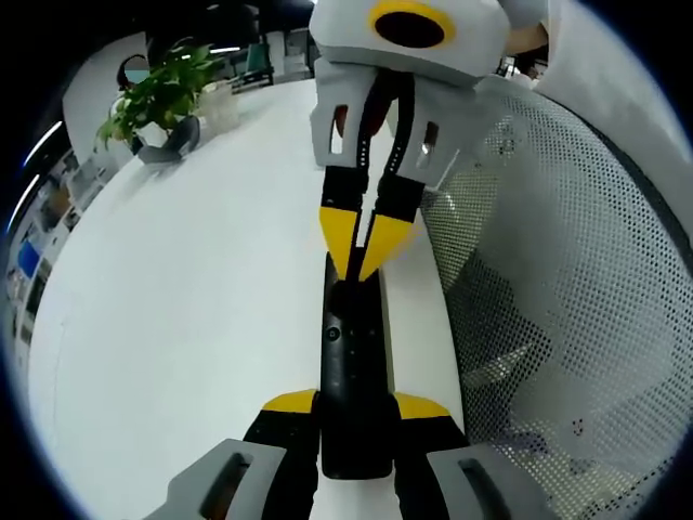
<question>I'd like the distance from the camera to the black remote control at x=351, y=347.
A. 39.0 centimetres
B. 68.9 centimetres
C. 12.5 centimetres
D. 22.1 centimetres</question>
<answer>C. 12.5 centimetres</answer>
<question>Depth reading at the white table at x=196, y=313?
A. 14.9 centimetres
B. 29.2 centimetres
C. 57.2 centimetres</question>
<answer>A. 14.9 centimetres</answer>
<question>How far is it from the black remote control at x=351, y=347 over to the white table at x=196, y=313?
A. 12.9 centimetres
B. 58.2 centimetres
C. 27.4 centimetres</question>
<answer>A. 12.9 centimetres</answer>
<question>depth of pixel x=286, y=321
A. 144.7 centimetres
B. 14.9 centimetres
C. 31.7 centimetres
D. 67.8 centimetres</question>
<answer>B. 14.9 centimetres</answer>
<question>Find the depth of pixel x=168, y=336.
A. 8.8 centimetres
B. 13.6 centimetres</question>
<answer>B. 13.6 centimetres</answer>
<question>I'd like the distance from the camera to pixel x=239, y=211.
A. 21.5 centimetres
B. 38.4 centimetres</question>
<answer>A. 21.5 centimetres</answer>
